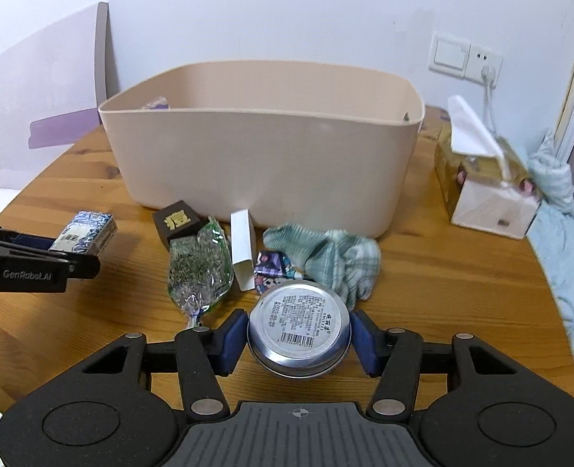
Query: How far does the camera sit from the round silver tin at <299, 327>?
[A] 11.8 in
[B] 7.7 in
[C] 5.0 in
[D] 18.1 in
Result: C
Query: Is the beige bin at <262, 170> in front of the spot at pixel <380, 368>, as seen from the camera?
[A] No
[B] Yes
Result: A
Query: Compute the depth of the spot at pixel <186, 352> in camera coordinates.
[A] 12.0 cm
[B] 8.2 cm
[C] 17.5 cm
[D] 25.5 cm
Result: B
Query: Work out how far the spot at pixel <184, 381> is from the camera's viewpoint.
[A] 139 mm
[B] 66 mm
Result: B
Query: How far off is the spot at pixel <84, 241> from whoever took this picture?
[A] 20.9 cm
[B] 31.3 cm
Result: A
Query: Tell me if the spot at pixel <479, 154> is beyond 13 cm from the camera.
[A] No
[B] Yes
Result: B
